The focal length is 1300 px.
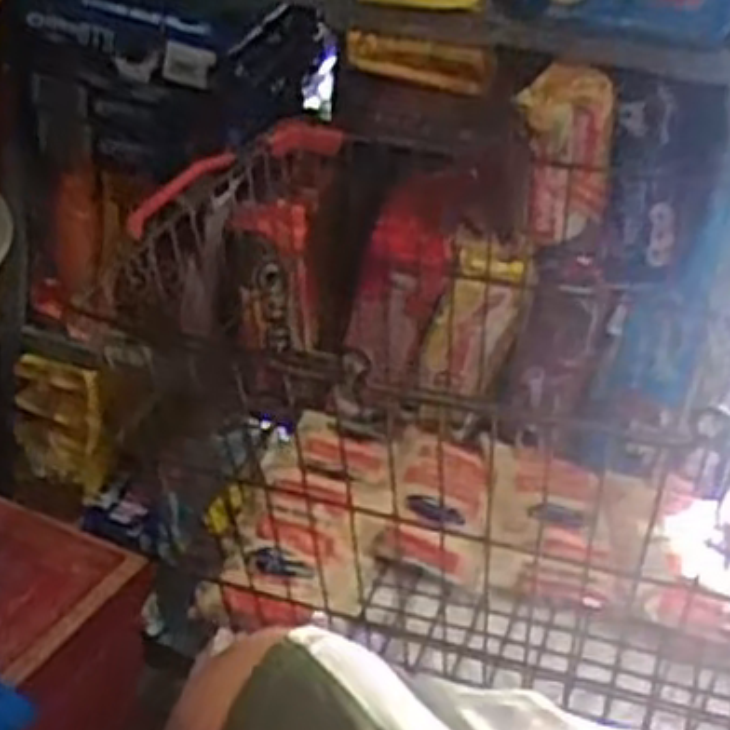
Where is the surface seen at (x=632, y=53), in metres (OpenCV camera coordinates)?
(0.161, -0.190, 0.824)

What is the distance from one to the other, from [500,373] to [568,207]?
13.6 centimetres

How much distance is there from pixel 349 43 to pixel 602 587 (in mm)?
473

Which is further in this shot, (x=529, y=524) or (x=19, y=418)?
(x=19, y=418)

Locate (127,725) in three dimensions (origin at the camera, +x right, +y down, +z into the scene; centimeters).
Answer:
(-18.3, 27.9, 98.2)

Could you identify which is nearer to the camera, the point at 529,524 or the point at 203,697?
the point at 203,697

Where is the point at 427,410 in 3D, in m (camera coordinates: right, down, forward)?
(0.044, 0.034, 0.956)

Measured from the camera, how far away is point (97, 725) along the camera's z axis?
962mm

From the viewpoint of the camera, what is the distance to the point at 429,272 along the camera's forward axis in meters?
0.907

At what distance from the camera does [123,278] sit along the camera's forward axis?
100.9 cm

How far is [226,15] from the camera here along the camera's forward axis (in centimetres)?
86.7

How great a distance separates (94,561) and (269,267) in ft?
0.909

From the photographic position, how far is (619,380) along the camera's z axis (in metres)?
0.939

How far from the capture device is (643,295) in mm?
909

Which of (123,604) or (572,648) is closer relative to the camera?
(572,648)

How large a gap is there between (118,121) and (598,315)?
0.360m

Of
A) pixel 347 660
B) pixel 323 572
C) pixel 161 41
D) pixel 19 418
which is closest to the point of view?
pixel 347 660

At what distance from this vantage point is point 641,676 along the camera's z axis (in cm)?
73.2

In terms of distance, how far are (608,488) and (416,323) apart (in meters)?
0.198

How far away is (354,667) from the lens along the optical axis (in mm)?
497

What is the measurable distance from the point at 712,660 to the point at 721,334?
239mm

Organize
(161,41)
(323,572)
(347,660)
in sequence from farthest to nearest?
(161,41) > (323,572) > (347,660)

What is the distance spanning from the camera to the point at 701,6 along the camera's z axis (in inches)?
31.66
